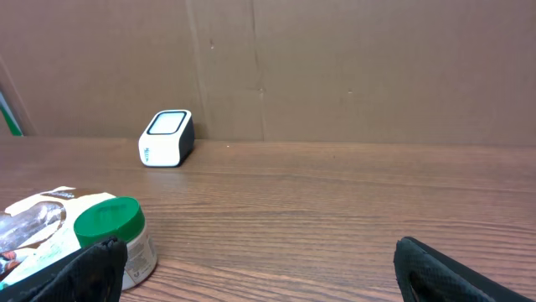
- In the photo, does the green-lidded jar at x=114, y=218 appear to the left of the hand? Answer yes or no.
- Yes
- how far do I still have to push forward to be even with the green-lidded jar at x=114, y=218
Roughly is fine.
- Roughly 0.16 metres ahead of the tips.
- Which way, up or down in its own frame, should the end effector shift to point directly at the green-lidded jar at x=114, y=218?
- You'd move down.
